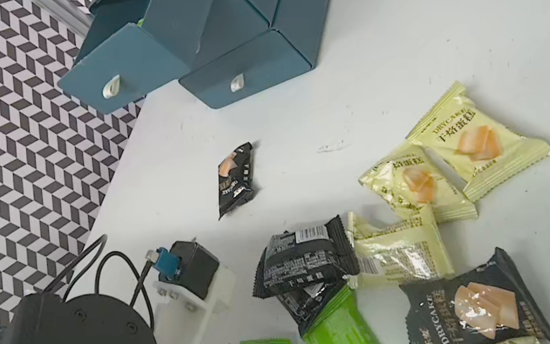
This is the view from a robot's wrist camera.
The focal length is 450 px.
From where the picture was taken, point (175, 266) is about 318 mm away.
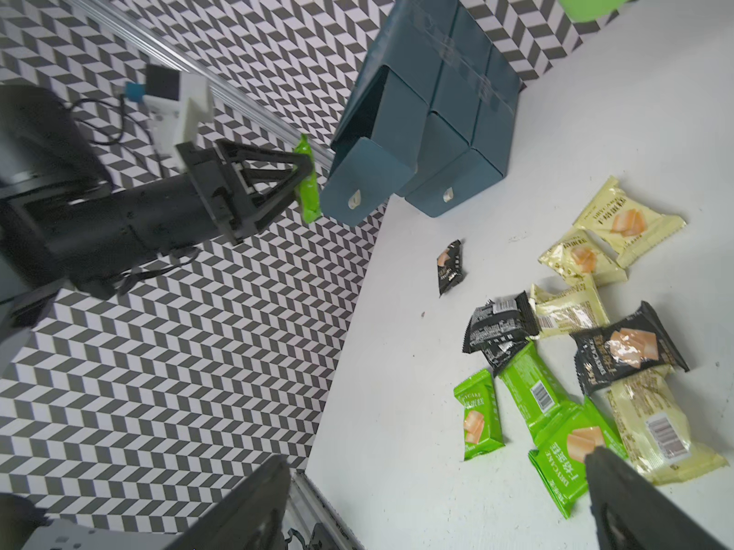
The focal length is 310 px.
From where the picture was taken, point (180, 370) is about 703 mm away.
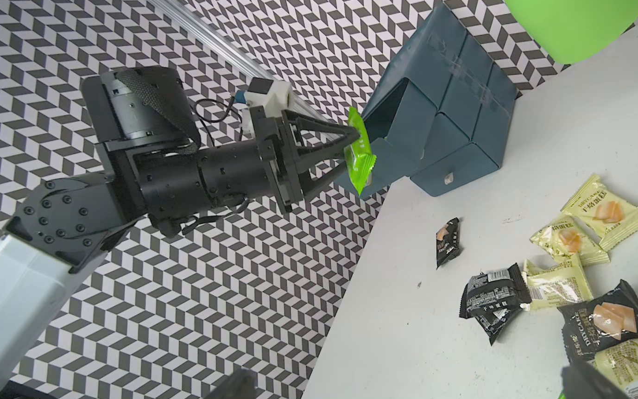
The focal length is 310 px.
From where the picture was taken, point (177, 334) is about 757 mm away.
